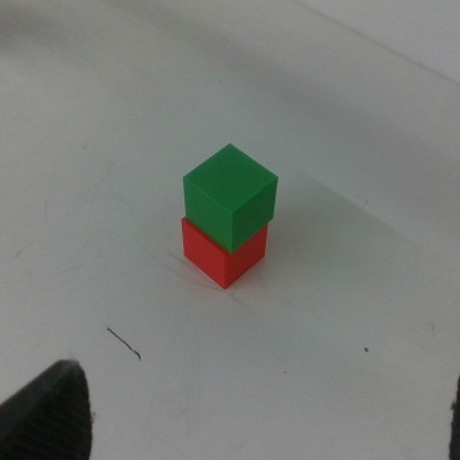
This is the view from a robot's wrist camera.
The real-world distance between the small matte bright-red cube near (222, 265) and the green cube near (229, 186) is approximately 3.0 inches.
The green cube near (229, 186) is at a depth of 17.1 inches.
The distance between the lens and the small matte bright-red cube near (222, 265) is 19.1 inches.
In reality, the green cube near (229, 186) is 2.8 inches wide.
